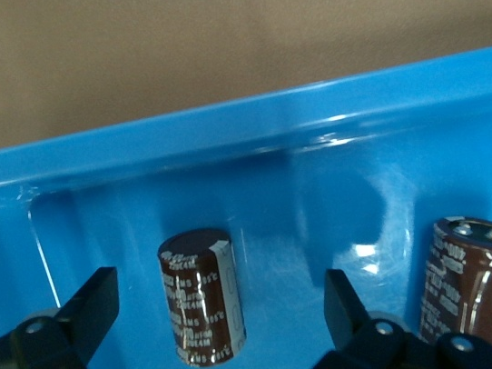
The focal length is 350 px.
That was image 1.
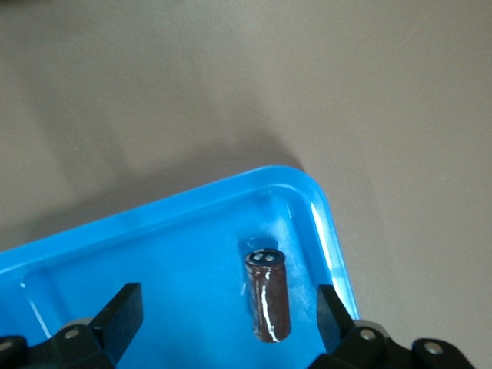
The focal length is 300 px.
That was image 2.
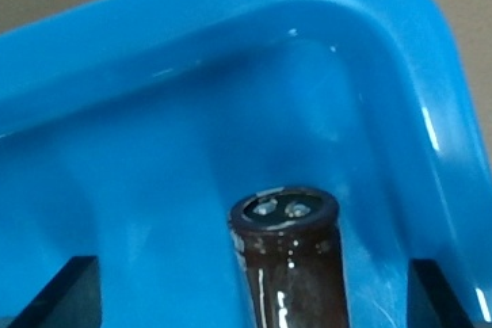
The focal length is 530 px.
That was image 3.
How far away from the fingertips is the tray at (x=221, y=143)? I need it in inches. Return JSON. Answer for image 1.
{"answer_in": 3.2}

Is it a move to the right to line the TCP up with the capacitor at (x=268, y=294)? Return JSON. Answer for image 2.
{"answer": true}

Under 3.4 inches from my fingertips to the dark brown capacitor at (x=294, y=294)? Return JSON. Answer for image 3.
{"answer": true}

